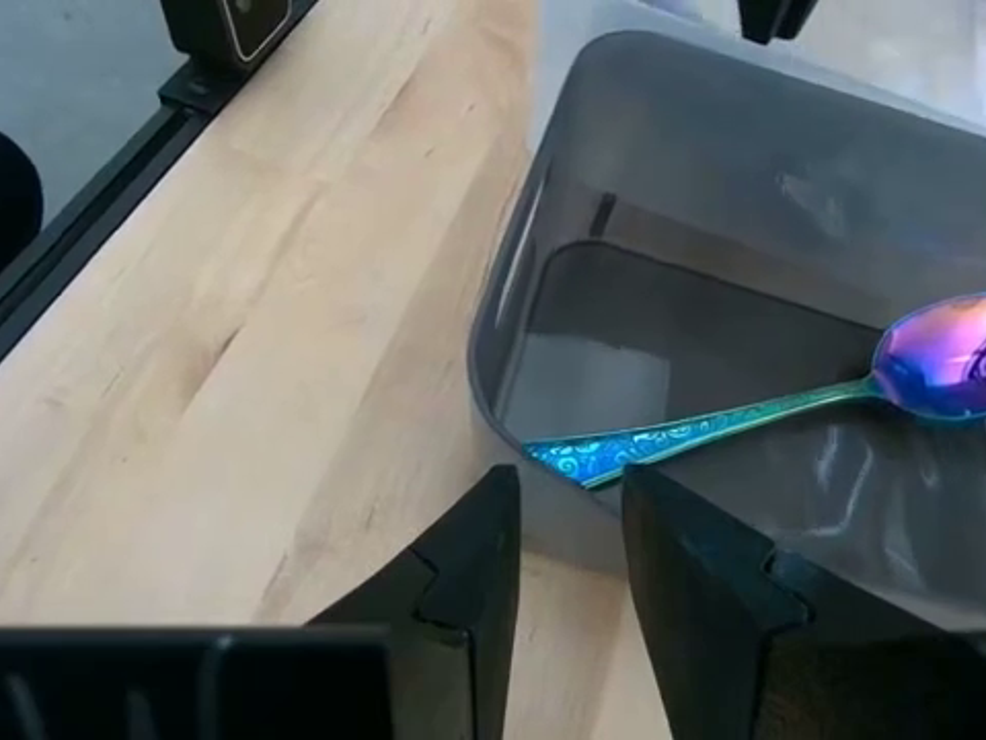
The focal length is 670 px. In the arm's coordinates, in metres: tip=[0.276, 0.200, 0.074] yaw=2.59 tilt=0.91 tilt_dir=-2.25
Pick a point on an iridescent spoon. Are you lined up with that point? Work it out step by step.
Iridescent spoon: pixel (830, 391)
Spot straight below the gripper: (504, 605)
Offset right in the image ~ 0.109 m
Offset up in the image ~ 0.071 m
Image right, in the arm's axes = (cos(yaw), sin(yaw)) = (cos(2.59), sin(2.59)) = (-0.852, 0.524)
Image up, in the arm's axes = (-sin(yaw), cos(yaw)) = (-0.524, -0.852)
Move = offset right * image right + offset up * image up = 0.109 * (-0.852, 0.524) + 0.071 * (-0.524, -0.852) = (-0.130, -0.003) m
New position = tip + move = (0.276, 0.200) + (-0.130, -0.003) = (0.146, 0.197) m
Length of the move = sqrt((-0.130)**2 + (-0.003)**2) = 0.130 m
Lined up (within 0.02 m)? 0.130 >= 0.02, so no
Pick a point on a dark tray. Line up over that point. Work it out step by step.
Dark tray: pixel (689, 186)
Spot straight below the gripper: (504, 605)
Offset right in the image ~ 0.058 m
Offset up in the image ~ 0.134 m
Image right, in the arm's axes = (cos(yaw), sin(yaw)) = (cos(2.59), sin(2.59)) = (-0.852, 0.524)
Image up, in the arm's axes = (-sin(yaw), cos(yaw)) = (-0.524, -0.852)
Move = offset right * image right + offset up * image up = 0.058 * (-0.852, 0.524) + 0.134 * (-0.524, -0.852) = (-0.120, -0.084) m
New position = tip + move = (0.276, 0.200) + (-0.120, -0.084) = (0.156, 0.116) m
Length of the move = sqrt((-0.120)**2 + (-0.084)**2) = 0.146 m
Lined up already (within 0.02 m)? 0.146 >= 0.02, so no
